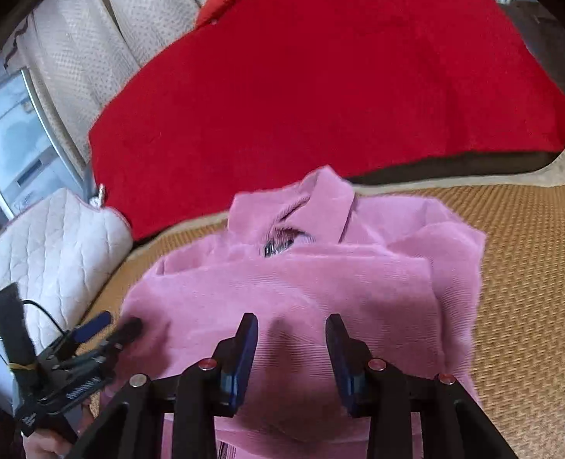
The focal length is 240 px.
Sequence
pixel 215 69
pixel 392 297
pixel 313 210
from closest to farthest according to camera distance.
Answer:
pixel 392 297
pixel 313 210
pixel 215 69

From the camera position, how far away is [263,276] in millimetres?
195

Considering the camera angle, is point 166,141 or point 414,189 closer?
point 414,189

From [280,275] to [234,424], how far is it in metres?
0.118

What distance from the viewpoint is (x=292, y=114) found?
39.7 cm

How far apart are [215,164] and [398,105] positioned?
0.367 meters

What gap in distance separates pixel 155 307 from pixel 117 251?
1.461 feet

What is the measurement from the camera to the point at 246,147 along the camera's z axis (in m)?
0.445

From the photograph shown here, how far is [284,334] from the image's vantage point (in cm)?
14.7

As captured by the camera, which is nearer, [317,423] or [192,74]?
[317,423]

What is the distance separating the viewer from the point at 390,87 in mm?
314

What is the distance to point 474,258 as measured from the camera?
0.440 feet

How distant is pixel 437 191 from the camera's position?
0.900 feet

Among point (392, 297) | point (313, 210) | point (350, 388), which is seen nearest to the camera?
point (350, 388)

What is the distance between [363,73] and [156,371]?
1.640 ft

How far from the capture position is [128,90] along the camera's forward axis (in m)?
0.565

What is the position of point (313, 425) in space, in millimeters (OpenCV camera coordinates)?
(16, 104, 95)

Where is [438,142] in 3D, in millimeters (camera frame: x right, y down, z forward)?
(240, -144, 297)

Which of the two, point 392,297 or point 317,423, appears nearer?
point 317,423

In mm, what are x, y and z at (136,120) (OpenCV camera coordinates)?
(-431, -334, 559)

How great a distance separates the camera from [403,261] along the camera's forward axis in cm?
16.0

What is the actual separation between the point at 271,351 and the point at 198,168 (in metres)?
0.451

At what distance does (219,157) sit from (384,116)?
0.329 meters
